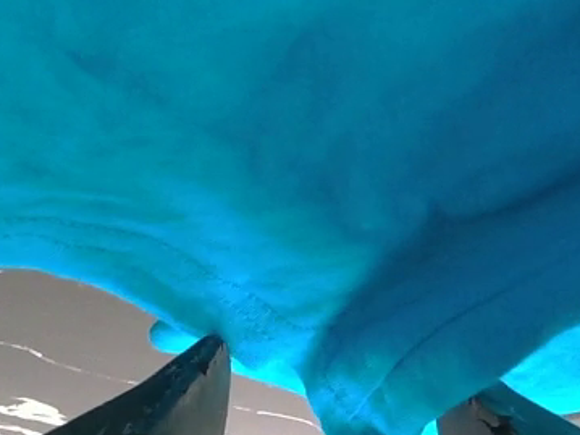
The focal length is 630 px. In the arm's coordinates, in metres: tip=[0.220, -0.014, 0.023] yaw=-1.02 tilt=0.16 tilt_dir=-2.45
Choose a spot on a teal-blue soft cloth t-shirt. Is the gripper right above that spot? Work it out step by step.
Teal-blue soft cloth t-shirt: pixel (427, 139)
Where the gripper would land: (333, 352)
Gap right in the picture ≈ 0.015 m
Gap up in the picture ≈ 0.061 m
Picture right, in the arm's axes = (cos(yaw), sin(yaw)) = (cos(-1.02), sin(-1.02)) = (0.523, -0.852)
Picture up, in the arm's axes = (-sin(yaw), cos(yaw)) = (0.852, 0.523)
Move = gap right · picture right + gap up · picture up = 0.015 · (0.523, -0.852) + 0.061 · (0.852, 0.523) = (0.060, 0.019) m
New position = tip + move = (0.220, -0.014) + (0.060, 0.019) = (0.280, 0.005) m
Distance to move = √(0.060² + 0.019²) = 0.063 m
Lined up (within 0.02 m)? 0.063 ≥ 0.02, so no
